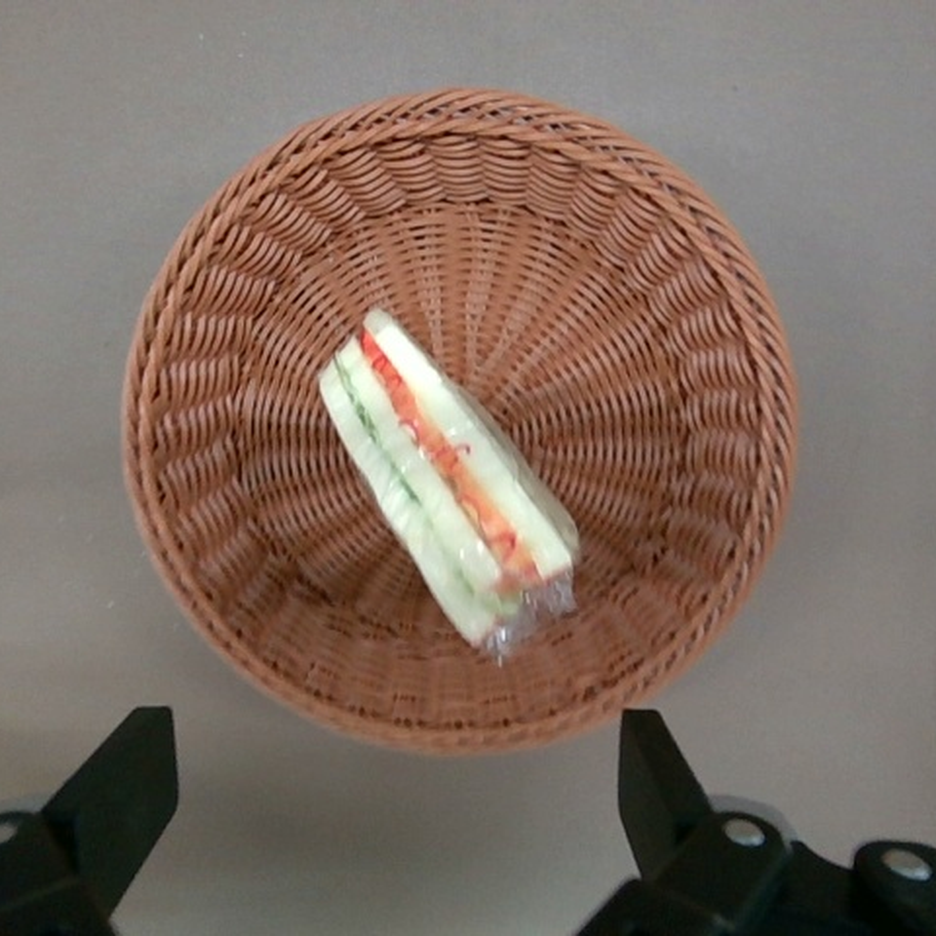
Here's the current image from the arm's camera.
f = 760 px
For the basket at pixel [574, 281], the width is 288 millimeters.
